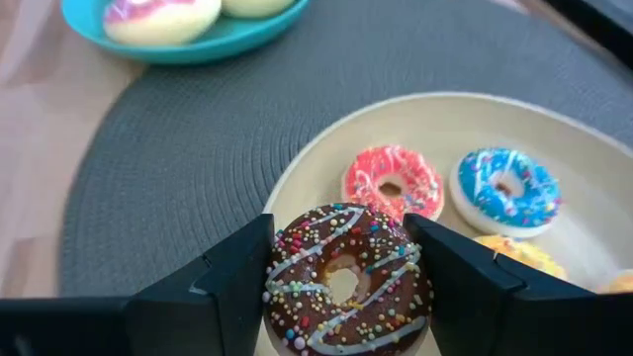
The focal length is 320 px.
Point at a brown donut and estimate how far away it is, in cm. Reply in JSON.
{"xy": [343, 236], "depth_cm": 9.1}
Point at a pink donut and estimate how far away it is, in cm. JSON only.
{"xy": [392, 182], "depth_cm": 15.7}
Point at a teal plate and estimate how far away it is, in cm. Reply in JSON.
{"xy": [210, 49], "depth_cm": 20.6}
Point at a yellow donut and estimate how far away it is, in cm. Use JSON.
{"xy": [521, 251], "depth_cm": 13.4}
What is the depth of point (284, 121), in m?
0.207
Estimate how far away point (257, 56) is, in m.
0.241
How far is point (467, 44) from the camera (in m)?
0.253
